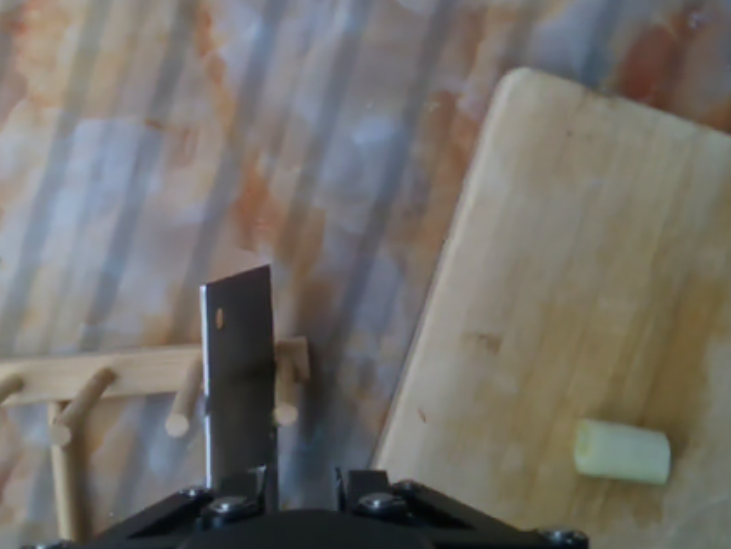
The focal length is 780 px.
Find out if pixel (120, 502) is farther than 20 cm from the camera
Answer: Yes.
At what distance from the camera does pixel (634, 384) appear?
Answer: Pixel (634, 384) sits about 40 cm away.
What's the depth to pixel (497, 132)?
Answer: 38 cm from the camera.
